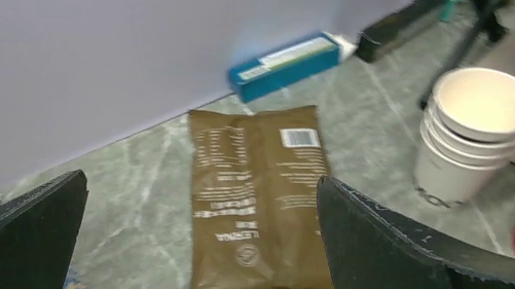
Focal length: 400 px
### Which one's nearer, the blue box seen at (302,59) or the cup seen at (485,105)? Reply in plain English.
It looks like the cup is nearer.

### Give an estimate of the overall length of the blue box seen at (302,59). A rough figure will do. Reply in plain English.
19 cm.

### Measure the width of the blue box seen at (302,59) from the image. A rough figure will do. Reply in plain English.
6 cm wide.

### If I'm looking through this camera, how far away is the brown coffee pouch seen at (259,167)? A rough figure will do. Reply in plain English.
Roughly 53 cm from the viewpoint.

